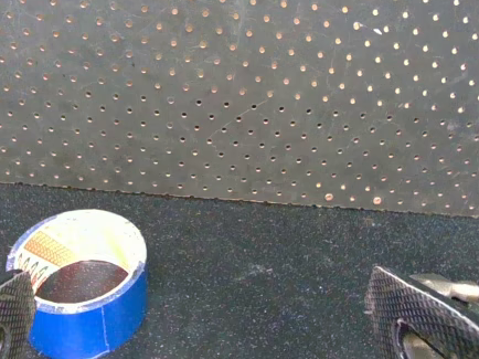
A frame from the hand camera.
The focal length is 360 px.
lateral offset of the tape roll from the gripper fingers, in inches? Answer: left 2.8
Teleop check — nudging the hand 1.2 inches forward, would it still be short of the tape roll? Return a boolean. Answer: True
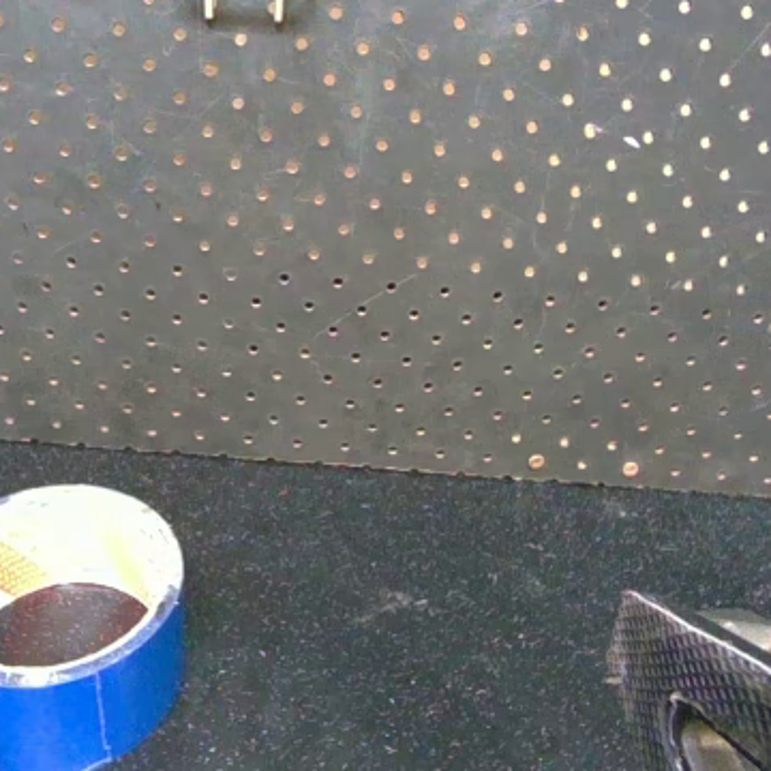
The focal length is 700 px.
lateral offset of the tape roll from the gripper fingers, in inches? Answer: left 3.7
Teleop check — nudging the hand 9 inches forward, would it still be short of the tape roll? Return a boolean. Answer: False
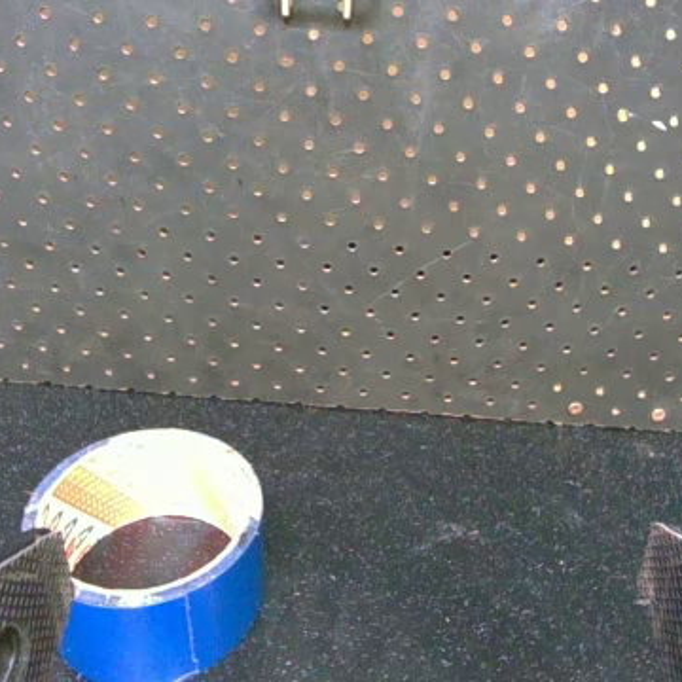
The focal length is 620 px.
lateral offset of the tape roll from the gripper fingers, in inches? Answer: left 2.9
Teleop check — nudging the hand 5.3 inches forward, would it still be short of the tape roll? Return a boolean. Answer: False
